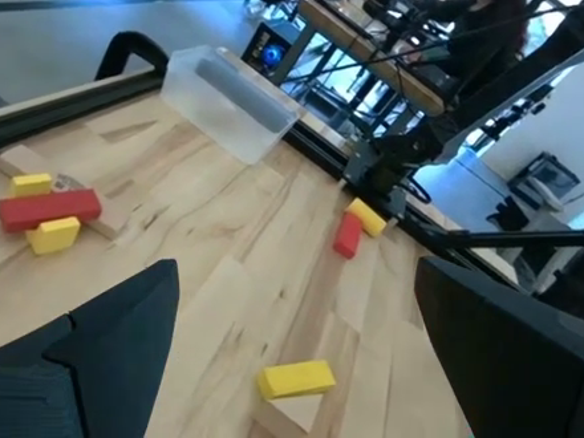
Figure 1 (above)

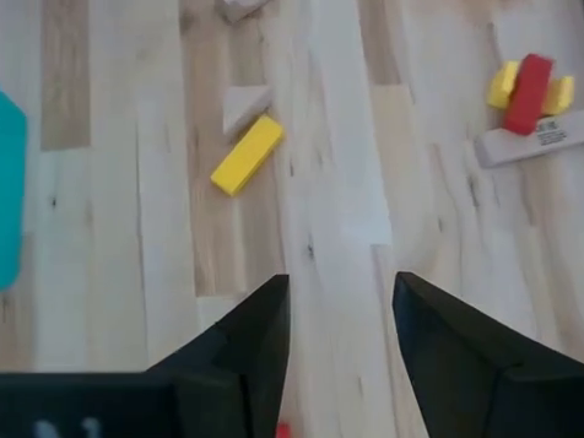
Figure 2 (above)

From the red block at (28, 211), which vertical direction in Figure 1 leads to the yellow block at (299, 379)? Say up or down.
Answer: down
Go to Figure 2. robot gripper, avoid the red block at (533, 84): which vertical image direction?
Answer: down
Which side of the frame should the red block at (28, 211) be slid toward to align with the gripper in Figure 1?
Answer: right
